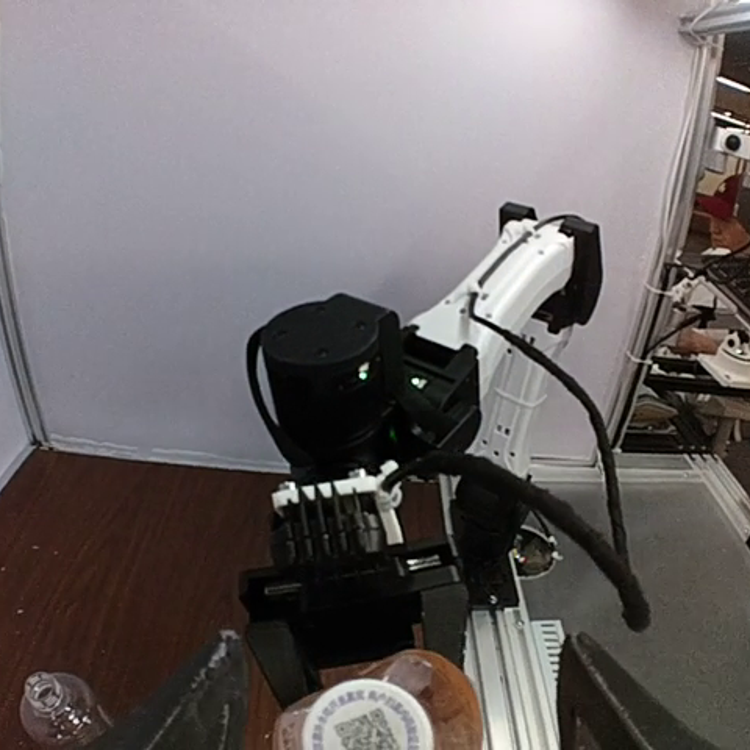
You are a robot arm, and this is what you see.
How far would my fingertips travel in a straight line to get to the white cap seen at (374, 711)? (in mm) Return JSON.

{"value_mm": 16}

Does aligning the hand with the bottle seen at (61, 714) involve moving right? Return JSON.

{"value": false}

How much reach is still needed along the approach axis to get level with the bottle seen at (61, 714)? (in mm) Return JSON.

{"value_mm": 96}

